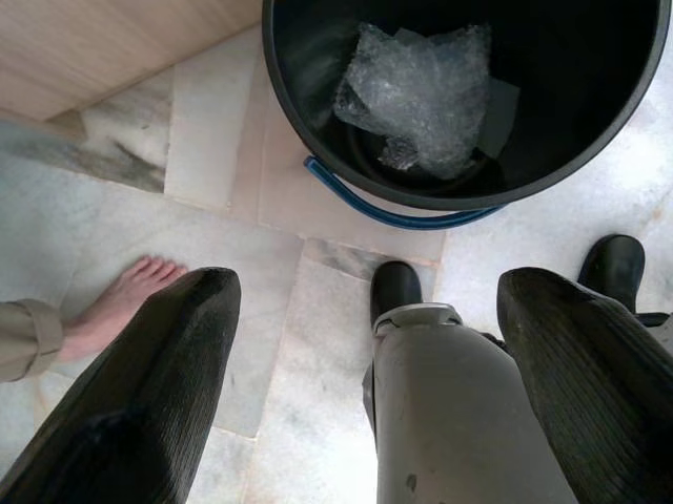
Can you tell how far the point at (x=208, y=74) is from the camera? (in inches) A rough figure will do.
24 in.
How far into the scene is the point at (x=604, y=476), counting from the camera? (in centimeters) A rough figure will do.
6 cm.
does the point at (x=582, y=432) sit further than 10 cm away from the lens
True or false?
False.
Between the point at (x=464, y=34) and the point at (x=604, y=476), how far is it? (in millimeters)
497 mm.
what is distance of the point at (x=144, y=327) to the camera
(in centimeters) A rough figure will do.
7 cm.
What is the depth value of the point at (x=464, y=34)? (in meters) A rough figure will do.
0.47 m.
